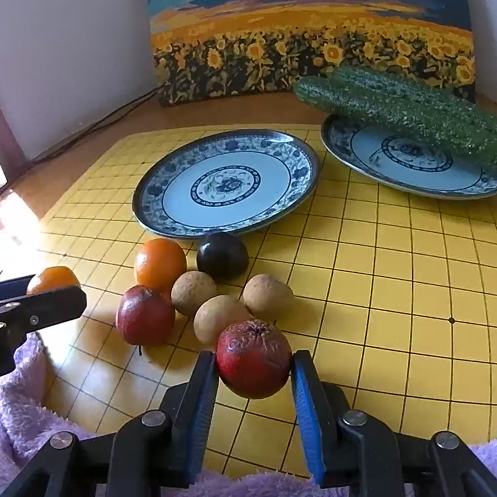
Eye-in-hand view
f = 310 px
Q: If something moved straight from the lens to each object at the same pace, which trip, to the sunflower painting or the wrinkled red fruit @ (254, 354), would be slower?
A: The sunflower painting
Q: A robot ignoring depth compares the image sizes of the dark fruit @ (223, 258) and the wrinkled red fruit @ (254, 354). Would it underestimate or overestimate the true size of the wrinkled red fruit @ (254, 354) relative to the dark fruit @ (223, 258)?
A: Overestimate
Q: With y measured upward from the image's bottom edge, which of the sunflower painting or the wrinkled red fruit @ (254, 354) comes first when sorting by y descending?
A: The sunflower painting
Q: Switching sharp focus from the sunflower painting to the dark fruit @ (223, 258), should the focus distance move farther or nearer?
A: Nearer
